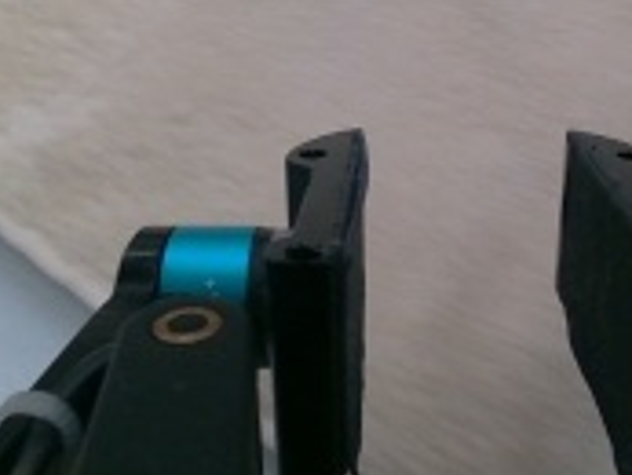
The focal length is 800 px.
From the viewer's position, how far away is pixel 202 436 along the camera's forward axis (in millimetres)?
60

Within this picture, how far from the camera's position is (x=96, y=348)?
0.256ft

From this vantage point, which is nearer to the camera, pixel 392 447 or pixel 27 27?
pixel 392 447

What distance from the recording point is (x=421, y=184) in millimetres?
187

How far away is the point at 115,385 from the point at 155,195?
12.8 cm

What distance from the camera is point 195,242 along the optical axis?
0.283 ft

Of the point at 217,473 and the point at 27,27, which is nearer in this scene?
the point at 217,473

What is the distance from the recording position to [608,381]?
86mm

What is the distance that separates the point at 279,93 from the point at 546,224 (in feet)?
0.24

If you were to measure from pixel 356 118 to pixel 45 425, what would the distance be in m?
0.14

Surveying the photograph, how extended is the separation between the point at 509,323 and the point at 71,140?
0.11 meters

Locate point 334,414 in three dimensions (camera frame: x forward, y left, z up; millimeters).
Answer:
(79, -2, -17)

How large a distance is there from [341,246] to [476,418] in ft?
0.31

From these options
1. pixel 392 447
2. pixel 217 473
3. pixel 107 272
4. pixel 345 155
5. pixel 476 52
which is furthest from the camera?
pixel 476 52

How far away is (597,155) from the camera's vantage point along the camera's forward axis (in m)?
0.10

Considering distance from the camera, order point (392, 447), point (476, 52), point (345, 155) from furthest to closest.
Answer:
point (476, 52) > point (392, 447) > point (345, 155)

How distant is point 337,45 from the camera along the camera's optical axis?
0.21 metres

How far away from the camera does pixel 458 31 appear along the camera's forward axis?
209 mm

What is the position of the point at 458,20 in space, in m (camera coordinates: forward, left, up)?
(0.211, -0.039, 0.060)

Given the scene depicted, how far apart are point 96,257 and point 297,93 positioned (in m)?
0.06

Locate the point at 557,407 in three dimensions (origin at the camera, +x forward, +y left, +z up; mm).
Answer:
(162, -49, -34)

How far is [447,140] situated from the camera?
192 mm
